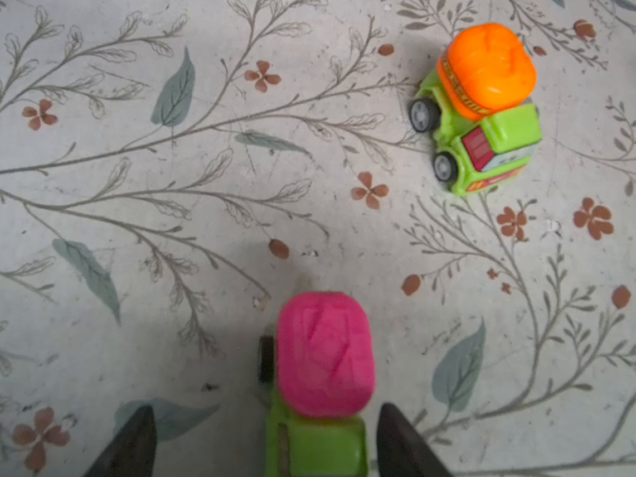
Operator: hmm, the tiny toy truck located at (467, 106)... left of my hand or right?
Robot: Right
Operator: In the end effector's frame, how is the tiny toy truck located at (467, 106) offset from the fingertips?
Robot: Right 73 millimeters, up 60 millimeters, forward 71 millimeters
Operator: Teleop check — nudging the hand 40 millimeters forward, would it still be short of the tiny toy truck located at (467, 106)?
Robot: Yes
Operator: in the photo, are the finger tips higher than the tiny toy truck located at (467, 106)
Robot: No
